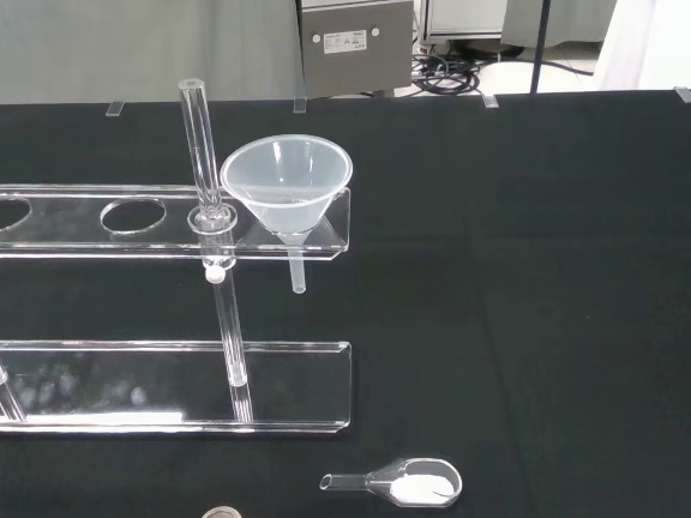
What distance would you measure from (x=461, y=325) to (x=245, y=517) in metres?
0.27

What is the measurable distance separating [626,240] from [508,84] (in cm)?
142.2

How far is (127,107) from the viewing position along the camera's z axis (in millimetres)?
1035

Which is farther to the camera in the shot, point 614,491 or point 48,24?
point 48,24

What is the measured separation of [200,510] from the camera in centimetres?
55.0

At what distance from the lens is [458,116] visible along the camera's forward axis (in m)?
1.01

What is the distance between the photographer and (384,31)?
1.72 metres

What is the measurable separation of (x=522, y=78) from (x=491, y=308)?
1.59 metres

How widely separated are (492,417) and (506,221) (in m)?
0.28

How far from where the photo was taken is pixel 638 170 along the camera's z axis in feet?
2.98

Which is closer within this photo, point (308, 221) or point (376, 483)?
point (308, 221)

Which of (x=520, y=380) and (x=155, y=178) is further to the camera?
(x=155, y=178)

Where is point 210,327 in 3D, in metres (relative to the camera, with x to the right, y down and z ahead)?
(-0.129, 0.066, 0.698)

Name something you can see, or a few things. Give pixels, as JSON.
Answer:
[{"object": "transparent funnel stand", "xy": [150, 387]}, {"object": "clear plastic funnel", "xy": [287, 188]}]

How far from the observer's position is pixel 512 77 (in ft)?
7.10

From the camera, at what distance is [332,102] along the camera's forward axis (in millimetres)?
1046

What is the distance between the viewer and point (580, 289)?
0.74m

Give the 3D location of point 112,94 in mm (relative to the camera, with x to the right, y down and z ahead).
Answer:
(-575, -407, 1825)
